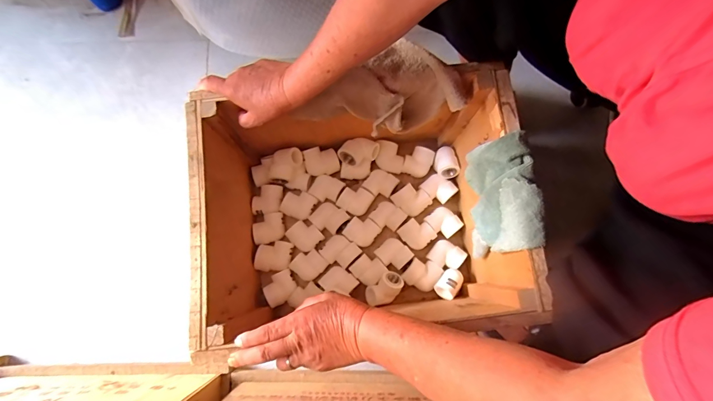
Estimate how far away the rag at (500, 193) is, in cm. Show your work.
Edge pixels: (504, 135), (516, 251)
True size: about 16.6 cm
Apparent size = sqrt((516 - 504)^2 + (251 - 135)^2) = 117 px
Focal length: about 350 px
Distance = focal length * true size / apparent size = 350 * 16.6 / 117 = 49.7 cm
